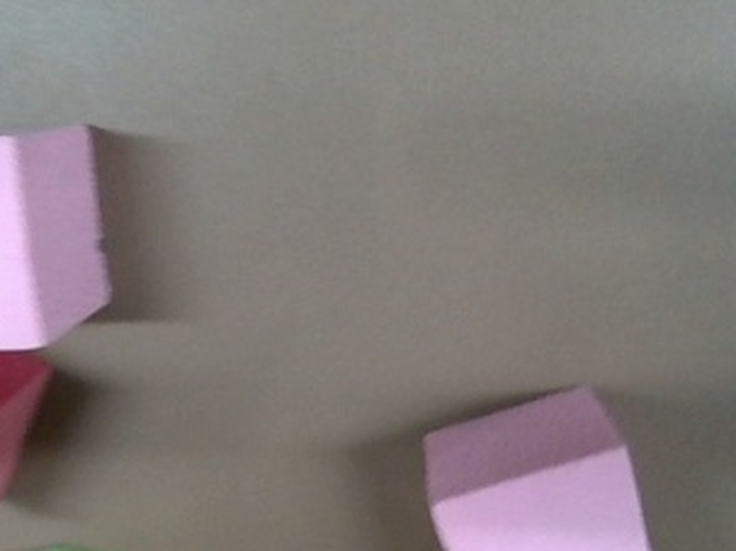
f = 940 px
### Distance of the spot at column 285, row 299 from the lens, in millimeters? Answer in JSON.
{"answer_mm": 324}

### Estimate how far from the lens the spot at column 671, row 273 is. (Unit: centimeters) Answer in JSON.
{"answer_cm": 32}

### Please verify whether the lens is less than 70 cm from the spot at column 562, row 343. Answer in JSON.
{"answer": true}

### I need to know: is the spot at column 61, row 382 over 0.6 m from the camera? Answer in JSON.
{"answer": false}

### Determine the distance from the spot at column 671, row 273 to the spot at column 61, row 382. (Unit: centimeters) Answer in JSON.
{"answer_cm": 22}

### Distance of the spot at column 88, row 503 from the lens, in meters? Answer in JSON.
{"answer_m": 0.34}

